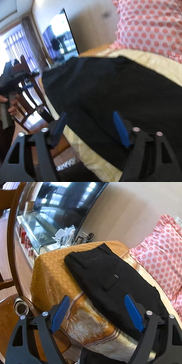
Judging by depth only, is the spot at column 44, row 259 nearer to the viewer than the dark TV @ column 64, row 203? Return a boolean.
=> True
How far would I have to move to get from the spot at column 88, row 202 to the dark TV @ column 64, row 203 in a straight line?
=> 0.274 m.
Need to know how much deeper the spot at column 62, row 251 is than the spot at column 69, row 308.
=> 0.053 m.
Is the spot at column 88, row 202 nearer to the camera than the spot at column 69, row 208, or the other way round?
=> The spot at column 88, row 202.
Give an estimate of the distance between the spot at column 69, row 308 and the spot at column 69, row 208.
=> 0.752 m.
